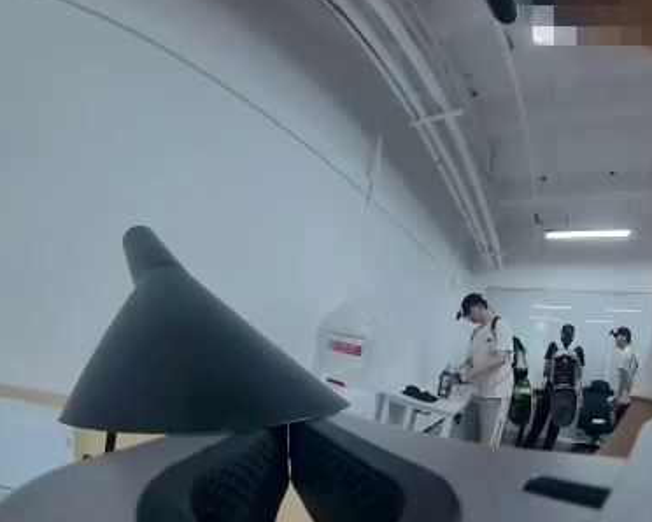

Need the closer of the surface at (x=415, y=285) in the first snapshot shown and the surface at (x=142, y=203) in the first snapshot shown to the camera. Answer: The surface at (x=142, y=203) in the first snapshot shown
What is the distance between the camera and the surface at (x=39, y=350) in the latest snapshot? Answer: 0.51 m
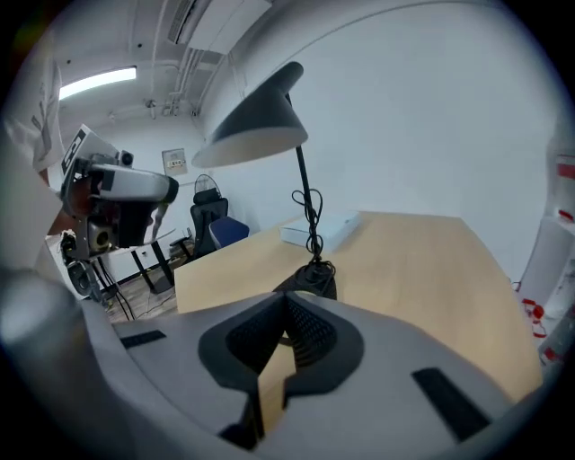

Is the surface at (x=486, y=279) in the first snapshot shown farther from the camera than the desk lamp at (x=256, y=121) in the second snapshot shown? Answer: Yes
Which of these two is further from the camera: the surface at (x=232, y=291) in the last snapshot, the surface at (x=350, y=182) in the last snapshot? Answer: The surface at (x=350, y=182) in the last snapshot
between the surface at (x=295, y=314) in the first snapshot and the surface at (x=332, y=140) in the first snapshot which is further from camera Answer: The surface at (x=332, y=140) in the first snapshot
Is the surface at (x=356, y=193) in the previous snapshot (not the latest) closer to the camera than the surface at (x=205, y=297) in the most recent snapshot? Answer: No
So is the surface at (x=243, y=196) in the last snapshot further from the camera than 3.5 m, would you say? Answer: No
